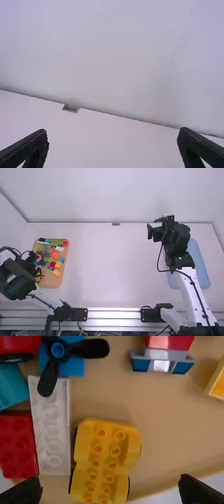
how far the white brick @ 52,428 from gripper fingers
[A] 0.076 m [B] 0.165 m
[A]
